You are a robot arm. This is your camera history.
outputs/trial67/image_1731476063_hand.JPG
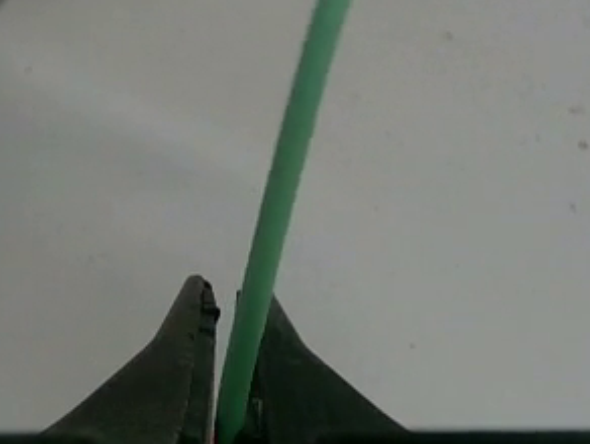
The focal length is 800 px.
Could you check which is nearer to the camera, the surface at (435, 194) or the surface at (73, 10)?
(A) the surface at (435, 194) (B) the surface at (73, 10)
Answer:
A
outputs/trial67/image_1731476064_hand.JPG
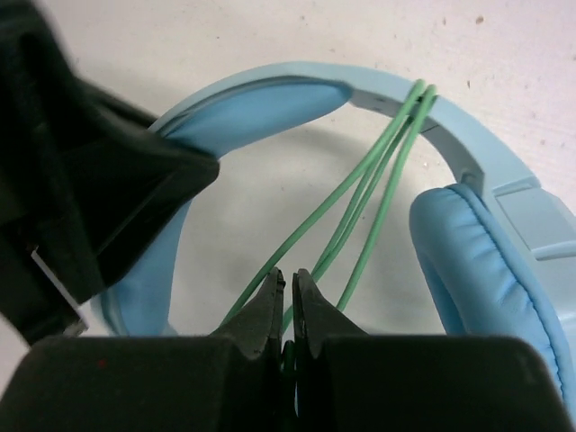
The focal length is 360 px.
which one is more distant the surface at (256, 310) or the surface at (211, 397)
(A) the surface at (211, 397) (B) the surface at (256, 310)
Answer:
B
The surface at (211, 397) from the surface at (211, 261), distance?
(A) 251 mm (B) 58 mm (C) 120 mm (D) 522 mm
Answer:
A
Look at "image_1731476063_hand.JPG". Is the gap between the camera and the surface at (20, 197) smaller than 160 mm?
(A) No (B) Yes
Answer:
A
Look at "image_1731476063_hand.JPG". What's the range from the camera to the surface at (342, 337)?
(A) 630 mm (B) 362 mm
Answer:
B
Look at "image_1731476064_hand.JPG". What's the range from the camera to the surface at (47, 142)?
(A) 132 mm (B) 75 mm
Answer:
B
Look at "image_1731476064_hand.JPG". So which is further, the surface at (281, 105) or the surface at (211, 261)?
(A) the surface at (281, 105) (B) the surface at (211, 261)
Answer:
B
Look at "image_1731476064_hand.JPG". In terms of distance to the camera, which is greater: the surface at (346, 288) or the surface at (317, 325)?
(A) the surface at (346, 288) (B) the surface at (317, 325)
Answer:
A
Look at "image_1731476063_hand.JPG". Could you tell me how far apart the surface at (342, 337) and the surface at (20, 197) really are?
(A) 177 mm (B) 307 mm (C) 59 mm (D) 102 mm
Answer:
A
